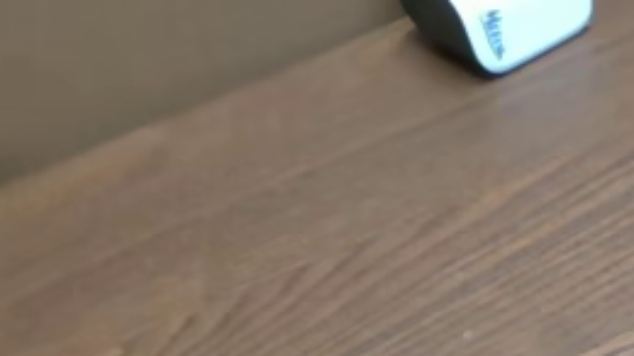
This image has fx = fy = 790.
Of pixel (81, 45) and pixel (457, 349), the one with the larger depth is pixel (81, 45).
The estimated depth of pixel (337, 71) from the camera is 59 centimetres.
Going straight from pixel (457, 349) to pixel (91, 1) covers 40 centimetres.
Pixel (374, 140) sits 49 centimetres from the camera.
Measured in 3D, the distance from pixel (435, 28) to pixel (149, 176) is 22 centimetres.
Looking through the camera, pixel (91, 1) is about 59 centimetres away.
